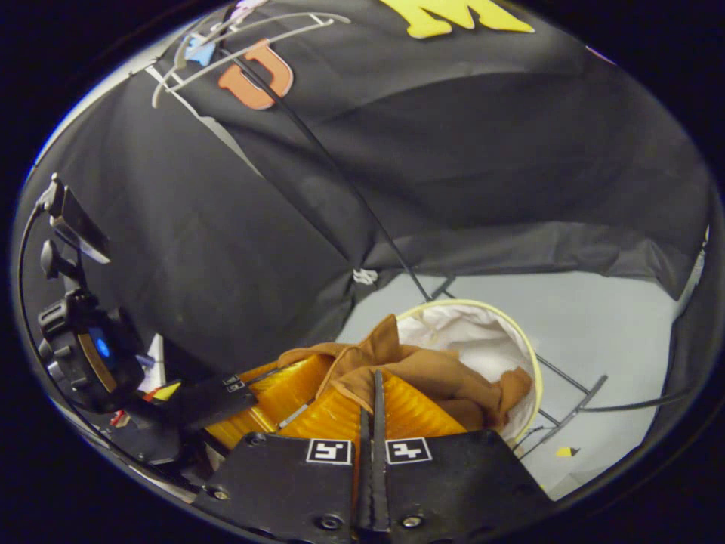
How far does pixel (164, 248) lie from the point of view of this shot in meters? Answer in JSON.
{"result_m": 0.813}
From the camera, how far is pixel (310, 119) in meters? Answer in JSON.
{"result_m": 0.620}
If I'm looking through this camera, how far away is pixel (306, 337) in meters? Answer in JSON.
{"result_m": 1.237}
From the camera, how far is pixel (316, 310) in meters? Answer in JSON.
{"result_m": 1.198}
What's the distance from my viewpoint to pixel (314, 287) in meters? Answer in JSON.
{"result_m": 1.144}
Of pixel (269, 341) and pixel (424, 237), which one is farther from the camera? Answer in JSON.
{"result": "pixel (269, 341)"}
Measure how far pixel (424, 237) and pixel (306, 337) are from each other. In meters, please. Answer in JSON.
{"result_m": 0.832}
